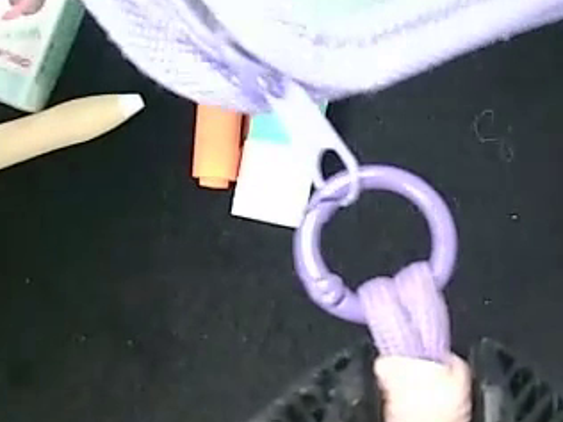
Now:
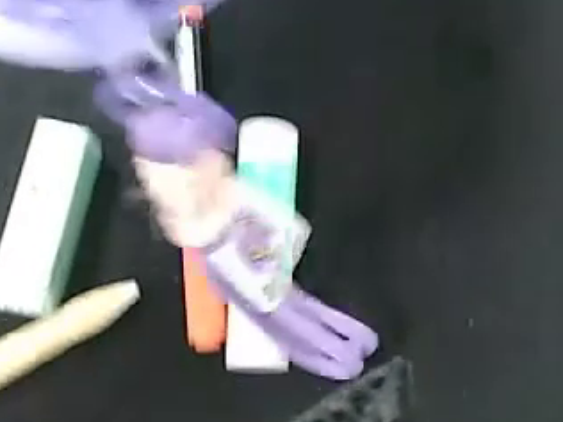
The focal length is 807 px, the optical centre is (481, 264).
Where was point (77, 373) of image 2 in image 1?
[59, 183]
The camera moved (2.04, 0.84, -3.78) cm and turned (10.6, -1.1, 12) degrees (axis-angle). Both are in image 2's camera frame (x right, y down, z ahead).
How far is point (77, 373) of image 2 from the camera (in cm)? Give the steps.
Match in image 1: (59, 183)
Lens distortion: small
Corrected for the turn = (59, 183) rotated by (-10.6, 1.1, -12) degrees = (83, 420)
Disparity in y = 420 - 373 = 47 px
Pixels from centre = 420 - 264 = 156 px
Depth = (focal length · move down - pixels from centre · move ahead) / disparity = (807 · 0.84 - 156 · (-3.78)) / 47 = (677.88 - (-589.68)) / 47 = 1267.56 / 47 = 27.0 cm
